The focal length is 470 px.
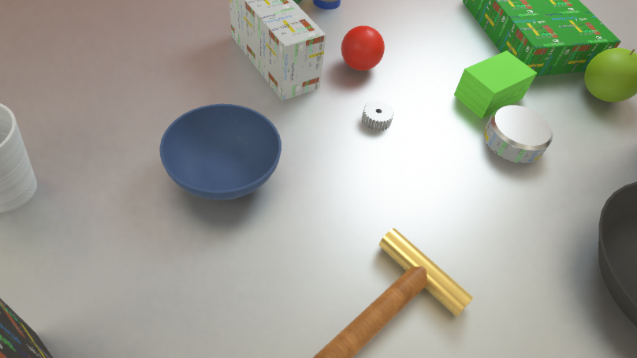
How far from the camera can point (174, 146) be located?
1.866ft

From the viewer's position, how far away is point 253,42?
0.685m

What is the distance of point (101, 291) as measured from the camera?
477 millimetres

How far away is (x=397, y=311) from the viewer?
47.5 centimetres

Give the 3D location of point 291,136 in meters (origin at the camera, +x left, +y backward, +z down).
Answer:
(0.036, -0.633, -0.058)

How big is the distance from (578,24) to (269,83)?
517 millimetres

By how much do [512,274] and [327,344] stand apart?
0.233 metres

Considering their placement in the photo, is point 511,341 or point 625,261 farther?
point 625,261

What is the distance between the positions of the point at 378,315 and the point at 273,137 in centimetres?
24.7

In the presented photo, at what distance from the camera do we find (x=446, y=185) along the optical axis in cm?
60.4

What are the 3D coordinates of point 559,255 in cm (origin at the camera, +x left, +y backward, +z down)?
(-28.4, -55.4, 9.0)

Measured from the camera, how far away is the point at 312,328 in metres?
0.473

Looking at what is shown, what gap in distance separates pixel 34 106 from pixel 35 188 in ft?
0.468

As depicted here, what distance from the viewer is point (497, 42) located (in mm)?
802

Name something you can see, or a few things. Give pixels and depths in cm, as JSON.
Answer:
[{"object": "can", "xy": [518, 134], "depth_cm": 62.5}, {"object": "box", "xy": [277, 36], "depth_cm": 61.1}, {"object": "bowl", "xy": [221, 151], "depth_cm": 60.0}, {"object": "ball", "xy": [363, 47], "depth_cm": 68.2}]

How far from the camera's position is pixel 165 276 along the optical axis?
493 millimetres

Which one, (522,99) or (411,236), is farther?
(522,99)

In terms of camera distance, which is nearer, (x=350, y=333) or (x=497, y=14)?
(x=350, y=333)
